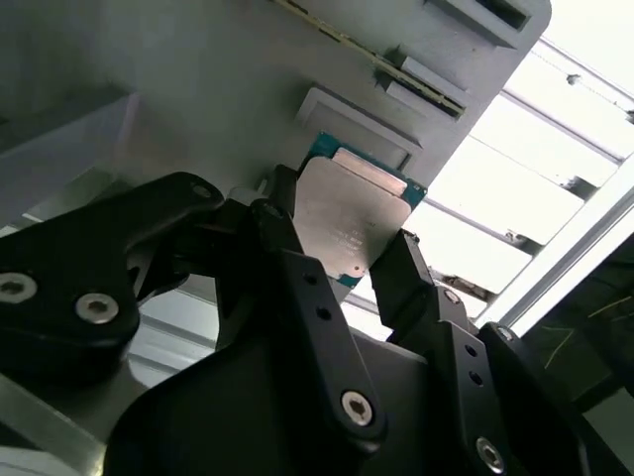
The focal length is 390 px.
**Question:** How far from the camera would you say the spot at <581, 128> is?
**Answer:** Around 19.1 cm.

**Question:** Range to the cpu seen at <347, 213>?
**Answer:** 14.8 cm or so.

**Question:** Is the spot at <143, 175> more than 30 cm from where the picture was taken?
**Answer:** Nope.

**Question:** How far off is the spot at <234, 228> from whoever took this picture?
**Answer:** Roughly 11.0 cm.

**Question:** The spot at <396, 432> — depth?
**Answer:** Approximately 7.1 cm.

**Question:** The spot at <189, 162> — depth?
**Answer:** The camera is 19.5 cm from the spot at <189, 162>.

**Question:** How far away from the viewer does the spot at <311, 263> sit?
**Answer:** I'd estimate 9.5 cm.

